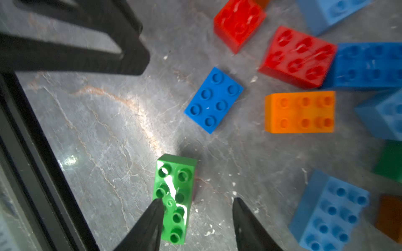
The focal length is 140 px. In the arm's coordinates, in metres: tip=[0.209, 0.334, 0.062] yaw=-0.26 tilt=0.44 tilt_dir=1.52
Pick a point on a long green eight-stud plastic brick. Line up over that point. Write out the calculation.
Long green eight-stud plastic brick: at (182, 186)
Going straight down, the gripper lands at: (203, 174)
Gap right in the image ~ -0.014 m
Gap up in the image ~ 0.003 m
Image right, in the arm's axes = (cos(yaw), sin(yaw)) = (cos(-0.26), sin(-0.26)) = (0.966, -0.257)
Image up, in the arm's axes = (-sin(yaw), cos(yaw)) = (0.257, 0.966)
Move = gap right * image right + gap up * image up = -0.014 * (0.966, -0.257) + 0.003 * (0.257, 0.966) = (-0.013, 0.006) m
Goal = tip + move = (0.209, 0.334) + (-0.013, 0.006) = (0.196, 0.340) m
Distance to move = sqrt((-0.013)**2 + 0.006**2) = 0.014 m
Lined up before the move (within 0.02 m)? 0.014 < 0.02, so yes
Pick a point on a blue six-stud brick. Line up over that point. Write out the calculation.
Blue six-stud brick: at (214, 100)
Going straight down, the gripper lands at: (203, 174)
Gap right in the image ~ 0.010 m
Gap up in the image ~ 0.071 m
Image right, in the arm's axes = (cos(yaw), sin(yaw)) = (cos(-0.26), sin(-0.26)) = (0.966, -0.257)
Image up, in the arm's axes = (-sin(yaw), cos(yaw)) = (0.257, 0.966)
Move = gap right * image right + gap up * image up = 0.010 * (0.966, -0.257) + 0.071 * (0.257, 0.966) = (0.028, 0.066) m
Goal = tip + move = (0.209, 0.334) + (0.028, 0.066) = (0.237, 0.400) m
Distance to move = sqrt(0.028**2 + 0.066**2) = 0.072 m
Lined up before the move (within 0.02 m)? 0.072 >= 0.02, so no
